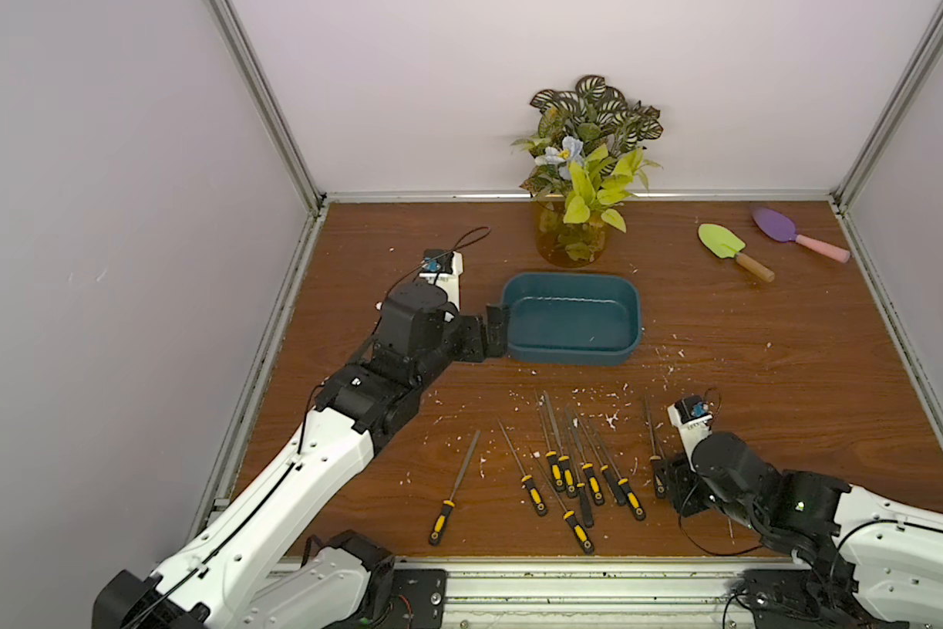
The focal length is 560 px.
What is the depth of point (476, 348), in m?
0.703
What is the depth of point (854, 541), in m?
0.551
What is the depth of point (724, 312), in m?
1.055
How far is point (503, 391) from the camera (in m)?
0.950
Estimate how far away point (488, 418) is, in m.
0.919
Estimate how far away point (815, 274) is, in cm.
111.9
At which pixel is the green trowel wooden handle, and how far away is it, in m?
(722, 242), 1.158 m
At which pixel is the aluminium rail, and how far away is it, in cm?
(494, 603), 76.9 cm
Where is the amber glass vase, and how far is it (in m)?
(562, 244), 1.130 m
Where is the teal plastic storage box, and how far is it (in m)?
(574, 319), 1.055 m
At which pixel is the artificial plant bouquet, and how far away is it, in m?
(589, 140), 1.054 m
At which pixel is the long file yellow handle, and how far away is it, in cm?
(436, 536), 79.5 cm
